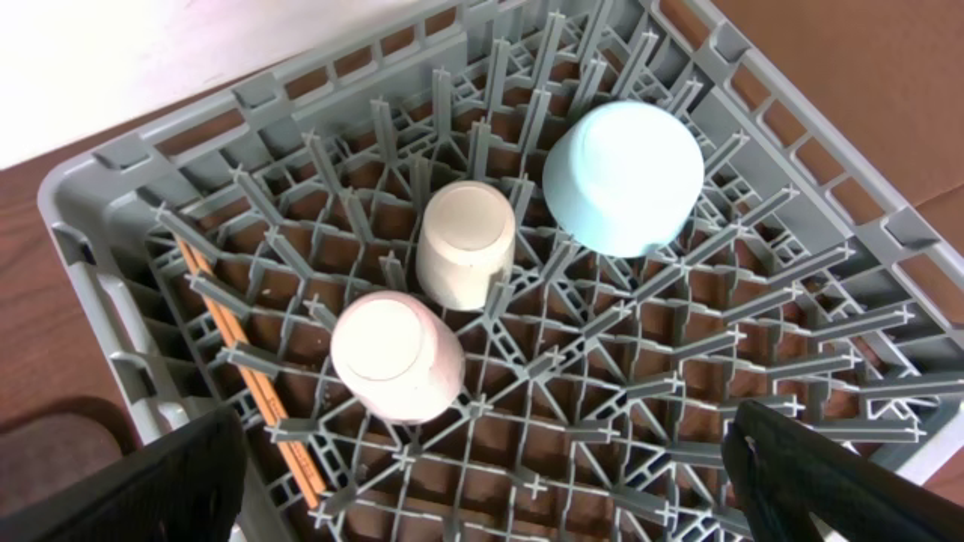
The off-center distance of the light-blue bowl seen at column 624, row 163 from the gripper centerline is 9.9 centimeters right.
In camera coordinates, the light-blue bowl seen at column 624, row 163 has a depth of 33.7 centimeters.
The white cup seen at column 467, row 238 sits 21.1 centimeters from the gripper's fingertips.
Counting only the direction the gripper points, the grey rack seen at column 774, row 310 is ahead of the jaw tips by 27.1 centimeters.
